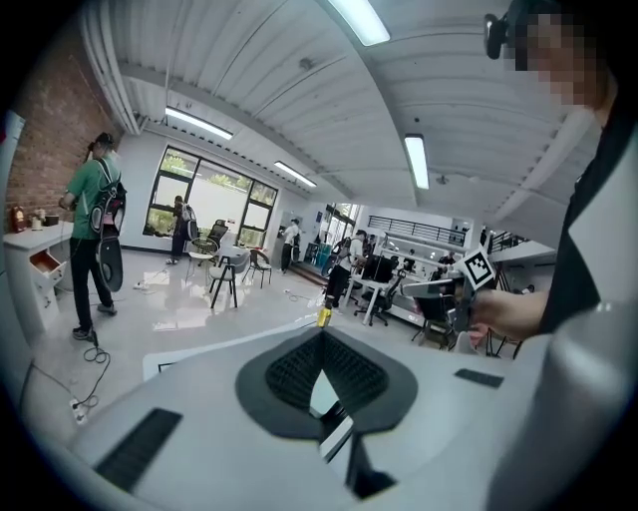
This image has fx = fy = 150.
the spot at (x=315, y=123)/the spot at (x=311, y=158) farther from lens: The spot at (x=311, y=158)
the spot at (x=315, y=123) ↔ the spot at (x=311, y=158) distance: 1.09 m
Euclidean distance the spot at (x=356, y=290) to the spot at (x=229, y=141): 4.52 m
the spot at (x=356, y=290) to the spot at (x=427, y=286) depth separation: 3.21 m
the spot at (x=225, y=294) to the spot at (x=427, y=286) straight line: 2.55 m
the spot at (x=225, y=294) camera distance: 2.09 m
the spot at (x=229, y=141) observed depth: 2.59 m
